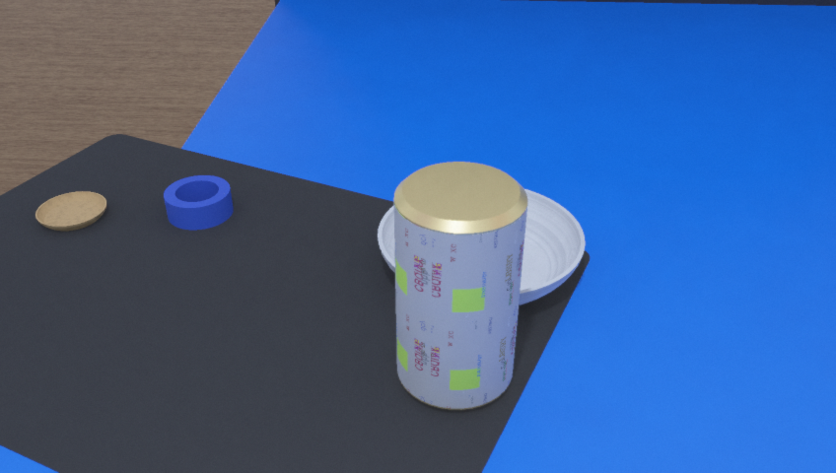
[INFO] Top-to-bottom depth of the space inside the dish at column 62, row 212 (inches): 0.2 inches
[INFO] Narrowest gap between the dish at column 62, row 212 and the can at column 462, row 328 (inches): 10.6 inches
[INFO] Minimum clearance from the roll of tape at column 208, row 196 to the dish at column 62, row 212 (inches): 1.8 inches
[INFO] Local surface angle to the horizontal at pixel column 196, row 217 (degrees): 90°
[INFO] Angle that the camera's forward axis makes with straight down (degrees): 56°
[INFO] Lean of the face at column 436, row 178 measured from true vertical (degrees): 90°
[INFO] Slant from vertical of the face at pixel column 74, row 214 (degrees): 90°
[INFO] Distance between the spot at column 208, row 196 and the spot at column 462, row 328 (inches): 11.6 inches
